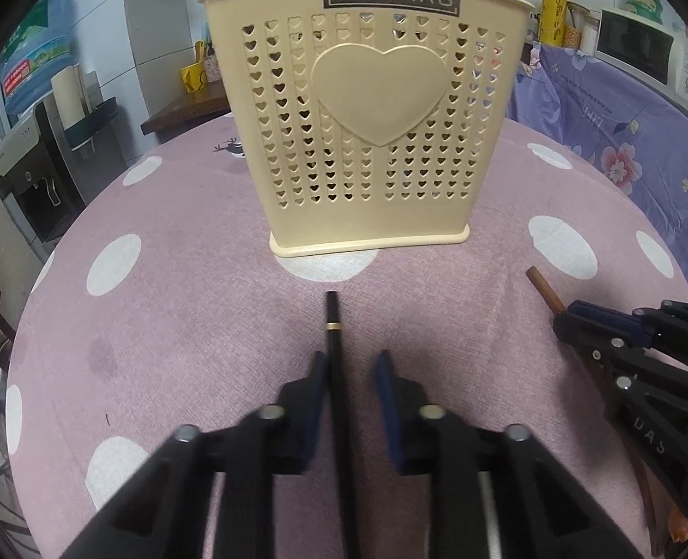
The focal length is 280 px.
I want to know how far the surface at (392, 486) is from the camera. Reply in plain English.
It's about 9.2 centimeters away.
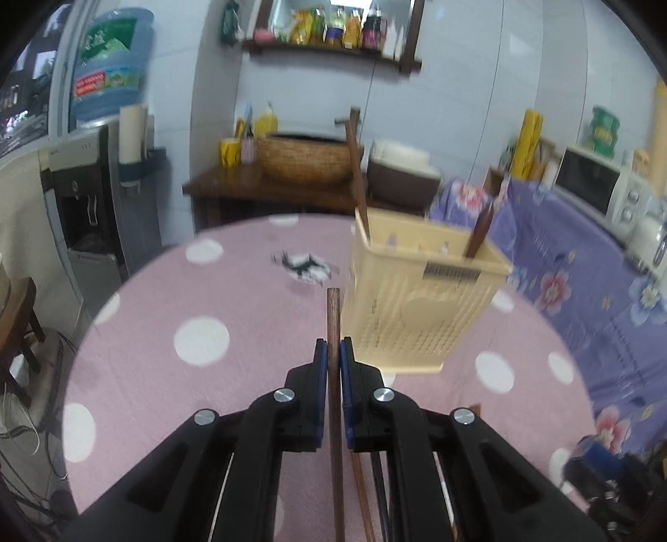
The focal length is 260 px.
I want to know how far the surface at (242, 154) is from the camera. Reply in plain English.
It's about 95.3 centimeters away.
